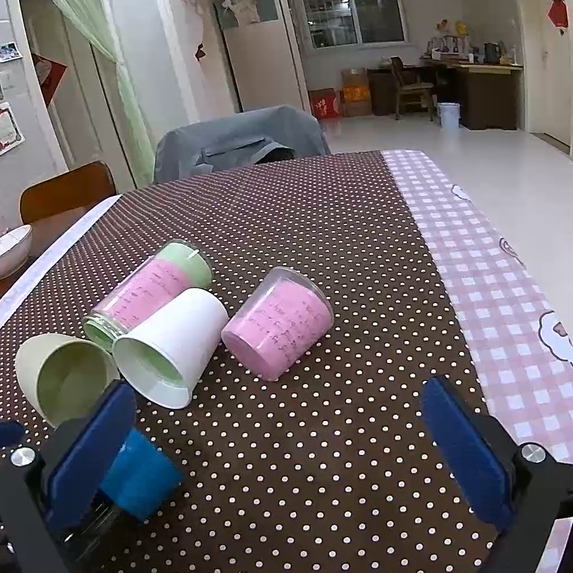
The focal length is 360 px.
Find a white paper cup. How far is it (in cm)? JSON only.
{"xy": [164, 355], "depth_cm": 23.2}
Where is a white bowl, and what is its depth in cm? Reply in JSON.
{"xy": [10, 250], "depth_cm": 56.4}
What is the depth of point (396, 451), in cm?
20.2
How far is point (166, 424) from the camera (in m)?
0.255
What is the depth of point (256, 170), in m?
0.709
